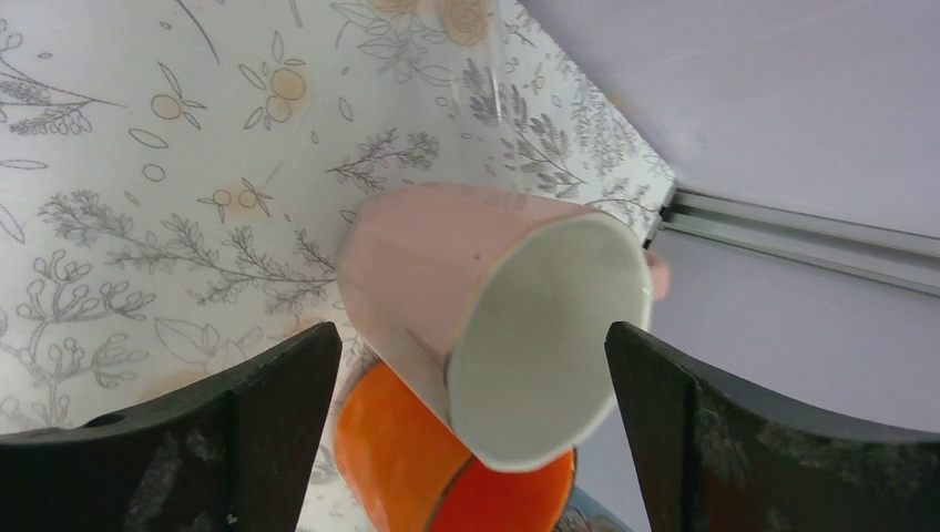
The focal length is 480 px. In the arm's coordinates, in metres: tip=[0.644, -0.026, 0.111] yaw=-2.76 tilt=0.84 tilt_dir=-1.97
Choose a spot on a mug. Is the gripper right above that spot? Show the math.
Mug: at (491, 276)
Going straight down, the gripper lands at: (349, 263)
Error right in the picture ≈ -0.010 m (as if seen from straight overhead; perspective puts the point's pixel right of the landing spot)
Error up in the picture ≈ 0.026 m (as if seen from straight overhead; perspective puts the point's pixel below the landing spot)
Picture right, in the arm's axes = (cos(yaw), sin(yaw)) = (cos(-2.76), sin(-2.76)) = (-0.928, -0.372)
Picture up, in the arm's axes = (-sin(yaw), cos(yaw)) = (0.372, -0.928)
Move = error right × picture right + error up × picture up = -0.010 × (-0.928, -0.372) + 0.026 × (0.372, -0.928) = (0.019, -0.020) m
New position = tip + move = (0.644, -0.026) + (0.019, -0.020) = (0.663, -0.046) m
Distance to move = √(0.019² + (-0.020)²) = 0.028 m
Lined up (within 0.02 m)? 0.028 ≥ 0.02, so no
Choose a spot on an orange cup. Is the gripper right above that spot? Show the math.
Orange cup: at (426, 488)
Going straight down, the gripper lands at: (349, 263)
Error right in the picture ≈ -0.010 m (as if seen from straight overhead; perspective puts the point's pixel right of the landing spot)
Error up in the picture ≈ -0.066 m
Picture right, in the arm's axes = (cos(yaw), sin(yaw)) = (cos(-2.76), sin(-2.76)) = (-0.928, -0.372)
Picture up, in the arm's axes = (-sin(yaw), cos(yaw)) = (0.372, -0.928)
Move = error right × picture right + error up × picture up = -0.010 × (-0.928, -0.372) + (-0.066) × (0.372, -0.928) = (-0.015, 0.065) m
New position = tip + move = (0.644, -0.026) + (-0.015, 0.065) = (0.629, 0.039) m
Distance to move = √((-0.015)² + 0.065²) = 0.067 m
Lined up (within 0.02 m)? 0.067 ≥ 0.02, so no
